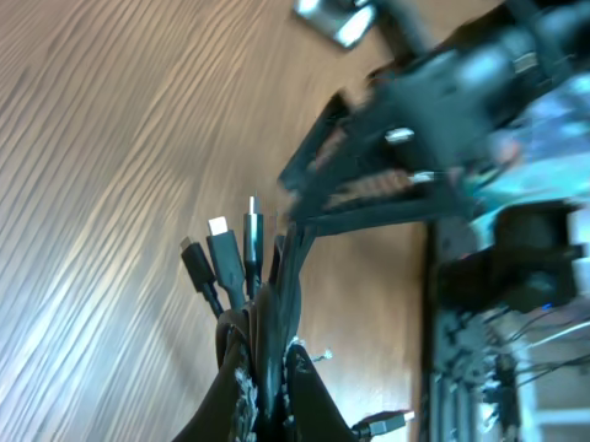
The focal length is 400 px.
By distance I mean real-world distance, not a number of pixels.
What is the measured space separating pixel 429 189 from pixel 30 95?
38.4 cm

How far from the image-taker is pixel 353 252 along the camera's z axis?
462 millimetres

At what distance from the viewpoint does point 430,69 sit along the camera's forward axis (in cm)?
17.1

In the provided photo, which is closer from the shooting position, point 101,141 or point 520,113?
point 520,113

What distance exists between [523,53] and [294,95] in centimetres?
35.6

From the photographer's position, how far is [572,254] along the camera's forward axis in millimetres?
334

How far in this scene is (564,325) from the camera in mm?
1737

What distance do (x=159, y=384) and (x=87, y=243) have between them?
135mm

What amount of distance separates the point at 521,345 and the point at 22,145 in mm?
1867

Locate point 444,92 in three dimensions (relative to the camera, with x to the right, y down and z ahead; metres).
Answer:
(0.064, -0.055, 0.174)

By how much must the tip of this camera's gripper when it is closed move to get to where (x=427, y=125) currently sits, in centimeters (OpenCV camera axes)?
(6.0, -7.4, 7.4)

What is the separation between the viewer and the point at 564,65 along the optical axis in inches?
8.19

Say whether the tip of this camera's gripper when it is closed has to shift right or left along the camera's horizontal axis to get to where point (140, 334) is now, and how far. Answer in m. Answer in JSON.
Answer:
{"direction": "left", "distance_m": 0.124}

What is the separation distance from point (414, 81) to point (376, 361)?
1.067 feet

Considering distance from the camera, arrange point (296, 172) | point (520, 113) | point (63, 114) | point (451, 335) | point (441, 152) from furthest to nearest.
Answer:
point (451, 335), point (63, 114), point (296, 172), point (520, 113), point (441, 152)

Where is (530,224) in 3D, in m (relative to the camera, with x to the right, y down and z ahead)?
(0.213, 0.003, 0.369)

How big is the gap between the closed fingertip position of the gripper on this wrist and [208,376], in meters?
0.273

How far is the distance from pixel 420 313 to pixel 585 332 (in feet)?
5.568

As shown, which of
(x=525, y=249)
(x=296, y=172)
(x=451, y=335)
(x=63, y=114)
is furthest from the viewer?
(x=451, y=335)

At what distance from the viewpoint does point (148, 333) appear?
33.2 centimetres

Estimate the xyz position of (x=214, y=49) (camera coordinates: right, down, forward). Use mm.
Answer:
(-103, -218, 503)

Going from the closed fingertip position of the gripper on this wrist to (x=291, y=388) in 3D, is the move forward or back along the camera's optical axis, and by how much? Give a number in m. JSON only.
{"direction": "back", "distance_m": 0.023}

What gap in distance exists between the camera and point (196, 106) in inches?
17.83

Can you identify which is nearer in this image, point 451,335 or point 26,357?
point 26,357

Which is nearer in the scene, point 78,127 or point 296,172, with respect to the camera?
point 296,172

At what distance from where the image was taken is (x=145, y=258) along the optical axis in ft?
1.172

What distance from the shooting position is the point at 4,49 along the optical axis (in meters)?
0.380
